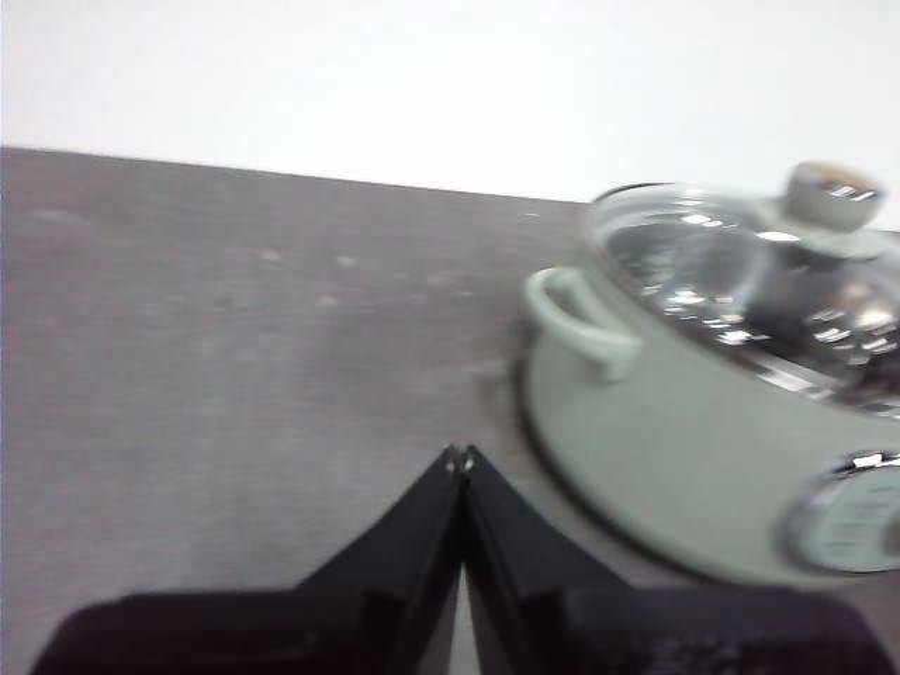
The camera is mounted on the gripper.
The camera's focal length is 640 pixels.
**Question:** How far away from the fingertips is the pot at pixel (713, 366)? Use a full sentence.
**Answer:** The Euclidean distance from the gripper fingertips to the pot at pixel (713, 366) is 191 mm.

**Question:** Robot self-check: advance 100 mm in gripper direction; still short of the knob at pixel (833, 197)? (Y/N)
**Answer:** Y

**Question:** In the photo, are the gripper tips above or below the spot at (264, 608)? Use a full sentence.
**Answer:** The gripper tips appear above the spot at (264, 608) in the photo.

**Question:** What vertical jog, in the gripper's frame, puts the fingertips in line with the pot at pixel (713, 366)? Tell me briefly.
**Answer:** Move 40 mm down.

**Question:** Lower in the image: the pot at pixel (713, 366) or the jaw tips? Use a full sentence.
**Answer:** The jaw tips are lower in the image.

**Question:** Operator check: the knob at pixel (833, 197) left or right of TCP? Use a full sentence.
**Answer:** With respect to the fingers, the knob at pixel (833, 197) is located on the right.

